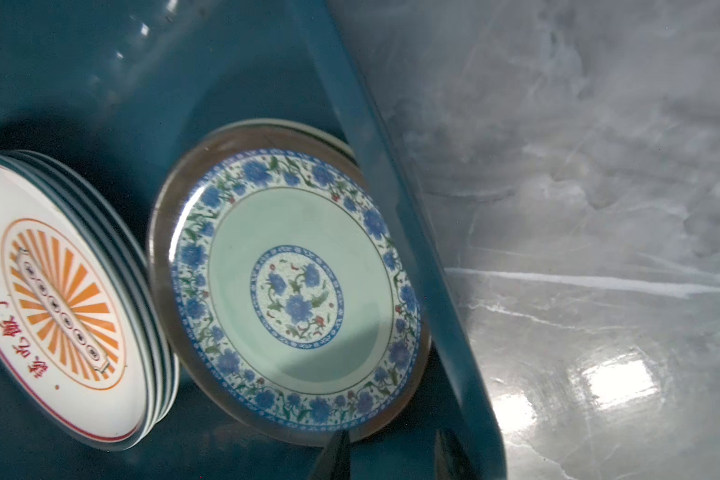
Query: In photo terms, if a rope tied to the orange sunburst plate at <55, 297> is pulled rightwards, does the orange sunburst plate at <55, 297> move toward the centre or away from the centre?
Result: toward the centre
Query: Does the part of the orange sunburst plate at <55, 297> fall inside the left half of the frame?
Result: yes
